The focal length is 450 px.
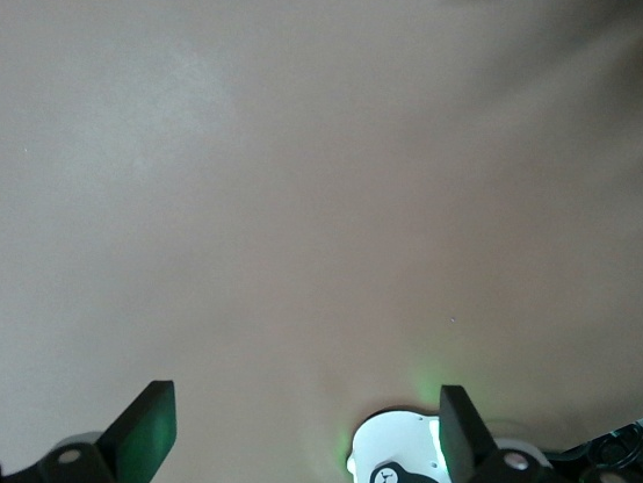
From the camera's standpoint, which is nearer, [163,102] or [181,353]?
[163,102]

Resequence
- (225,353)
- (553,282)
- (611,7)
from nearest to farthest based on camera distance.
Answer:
(611,7) < (553,282) < (225,353)

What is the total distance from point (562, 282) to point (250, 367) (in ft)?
1.560

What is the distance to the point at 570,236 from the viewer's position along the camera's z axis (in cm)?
59.4

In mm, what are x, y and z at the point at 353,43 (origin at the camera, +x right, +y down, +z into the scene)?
(36, -225, 507)

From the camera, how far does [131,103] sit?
0.540 metres

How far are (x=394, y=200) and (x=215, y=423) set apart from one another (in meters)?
0.470

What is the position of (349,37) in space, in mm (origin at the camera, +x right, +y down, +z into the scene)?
(32, -230, 504)

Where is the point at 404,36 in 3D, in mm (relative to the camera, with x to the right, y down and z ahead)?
(94, -231, 501)

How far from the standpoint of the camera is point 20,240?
2.019 ft

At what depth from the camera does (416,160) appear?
1.833 feet

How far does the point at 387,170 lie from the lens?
0.565m

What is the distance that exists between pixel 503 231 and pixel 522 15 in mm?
262

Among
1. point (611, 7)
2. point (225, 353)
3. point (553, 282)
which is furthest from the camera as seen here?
point (225, 353)

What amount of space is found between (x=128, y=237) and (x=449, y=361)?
0.499m

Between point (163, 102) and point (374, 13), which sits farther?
point (163, 102)

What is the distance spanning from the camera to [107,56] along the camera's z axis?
519 mm

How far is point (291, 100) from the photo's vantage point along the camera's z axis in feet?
1.750

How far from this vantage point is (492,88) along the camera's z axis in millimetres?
521

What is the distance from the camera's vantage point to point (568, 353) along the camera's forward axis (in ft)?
2.206

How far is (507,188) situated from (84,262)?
0.578 meters

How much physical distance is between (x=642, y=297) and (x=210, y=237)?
61.9cm
